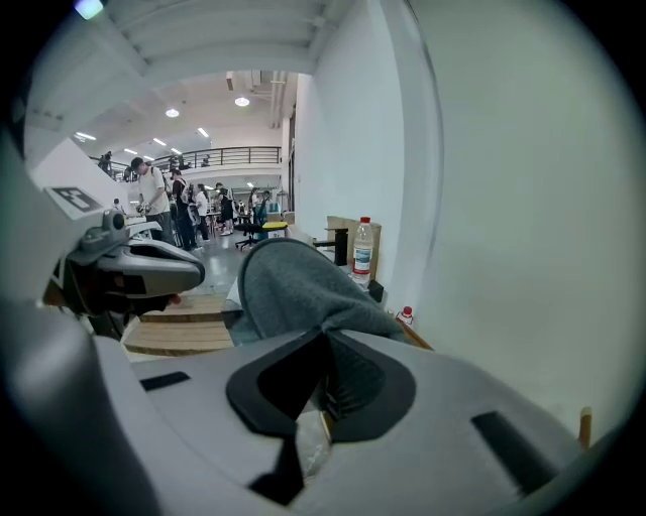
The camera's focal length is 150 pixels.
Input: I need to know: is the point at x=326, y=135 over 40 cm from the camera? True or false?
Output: true
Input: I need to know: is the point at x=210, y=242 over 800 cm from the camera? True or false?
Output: false
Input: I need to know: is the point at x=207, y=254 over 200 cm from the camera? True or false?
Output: true
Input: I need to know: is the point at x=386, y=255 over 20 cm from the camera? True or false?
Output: true
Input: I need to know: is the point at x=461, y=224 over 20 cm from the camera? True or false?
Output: true
